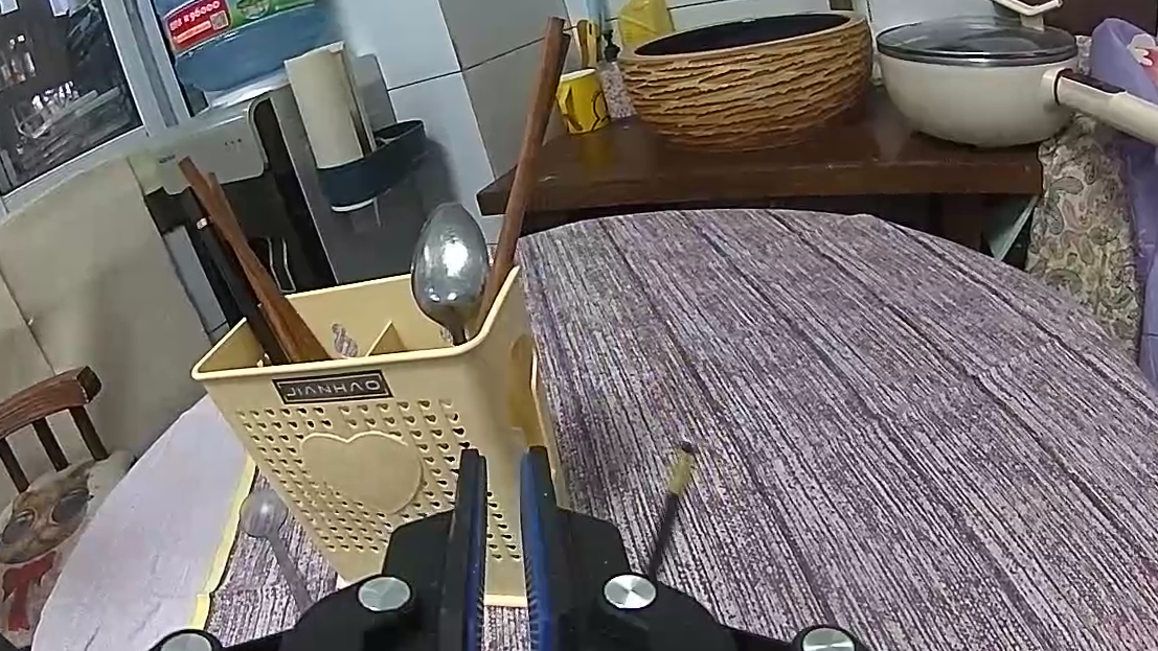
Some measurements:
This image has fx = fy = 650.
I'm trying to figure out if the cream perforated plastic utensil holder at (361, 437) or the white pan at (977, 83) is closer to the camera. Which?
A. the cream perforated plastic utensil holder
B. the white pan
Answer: A. the cream perforated plastic utensil holder
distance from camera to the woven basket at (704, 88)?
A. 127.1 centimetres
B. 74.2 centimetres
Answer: B. 74.2 centimetres
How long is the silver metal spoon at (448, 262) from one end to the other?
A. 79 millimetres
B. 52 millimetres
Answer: B. 52 millimetres
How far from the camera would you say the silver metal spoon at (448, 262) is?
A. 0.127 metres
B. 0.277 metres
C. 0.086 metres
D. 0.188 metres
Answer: B. 0.277 metres
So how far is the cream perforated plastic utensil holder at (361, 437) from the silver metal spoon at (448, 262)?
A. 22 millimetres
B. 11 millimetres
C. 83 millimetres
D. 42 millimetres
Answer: C. 83 millimetres
